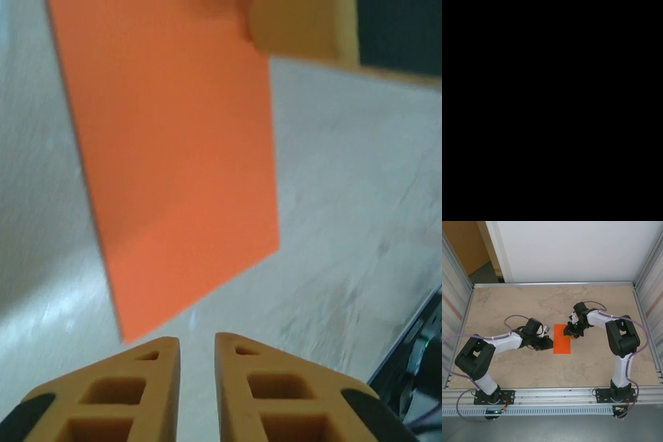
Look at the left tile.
Going straight from the paper seen at (178, 157) to the spot at pixel (67, 363) covers 8.2 centimetres.
Relative to the camera, the paper seen at (178, 157) sits at a depth of 13.5 centimetres.
Along the optical axis, the spot at pixel (369, 288) is offset behind the spot at pixel (375, 51) by 20.5 centimetres.
Looking through the camera, the spot at pixel (61, 274) is about 10.9 centimetres away.
The 3D distance between the spot at pixel (369, 288) and the spot at pixel (76, 211) comes to 25.9 centimetres.
Measured from the camera, the spot at pixel (76, 211) is 10.9 centimetres away.
The distance from the spot at pixel (375, 51) to the spot at pixel (61, 274) is 10.9 centimetres.
In this photo, of the spot at pixel (338, 326) and the spot at pixel (47, 195), the one closer to the camera is the spot at pixel (47, 195).
